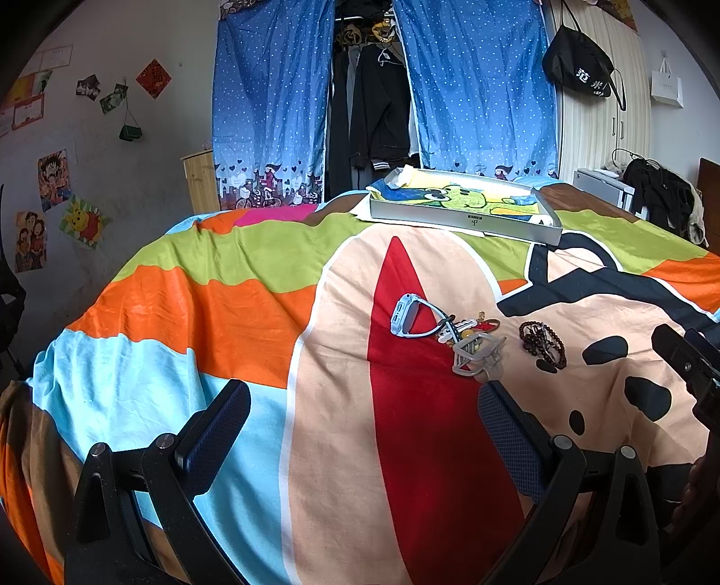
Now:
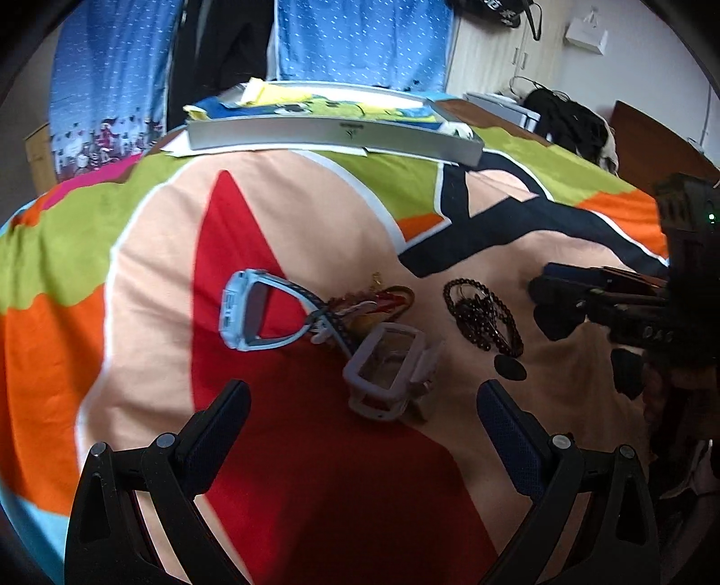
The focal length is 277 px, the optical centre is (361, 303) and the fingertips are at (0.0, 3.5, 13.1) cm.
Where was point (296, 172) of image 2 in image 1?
[440, 245]
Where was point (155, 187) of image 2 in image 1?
[350, 237]
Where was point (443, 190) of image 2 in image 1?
[530, 263]
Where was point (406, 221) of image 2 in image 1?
[503, 282]
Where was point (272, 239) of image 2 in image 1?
[423, 283]
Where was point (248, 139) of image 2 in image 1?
[409, 218]
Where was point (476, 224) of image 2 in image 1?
[551, 287]
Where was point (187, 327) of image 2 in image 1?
[368, 319]
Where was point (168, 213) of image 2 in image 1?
[361, 255]
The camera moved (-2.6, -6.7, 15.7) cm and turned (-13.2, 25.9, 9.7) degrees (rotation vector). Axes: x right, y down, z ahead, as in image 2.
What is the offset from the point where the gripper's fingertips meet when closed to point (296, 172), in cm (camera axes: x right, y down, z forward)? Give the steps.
In image 1: (440, 245)
Lens distortion: too large to triangulate
Depth ≈ 24.7 cm
Right of the camera ≈ -6.4 cm
Down from the camera ≈ -13.0 cm
From the fingertips = (right, down, depth) − fingertips = (-6.4, -13.0, 24.7) − (0.0, 3.5, 13.1) = (-6.4, -16.5, 11.6) cm
Would closing now pinch that exact spot? no
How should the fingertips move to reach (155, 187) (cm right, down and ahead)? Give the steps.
In image 1: (350, 237)
Lens distortion: too large to triangulate
Depth ≈ 20.1 cm
Right of the camera ≈ -20.5 cm
Down from the camera ≈ -11.6 cm
From the fingertips = (right, down, depth) − fingertips = (-20.5, -11.6, 20.1) − (0.0, 3.5, 13.1) = (-20.5, -15.1, 7.0) cm
Would closing now pinch that exact spot? no
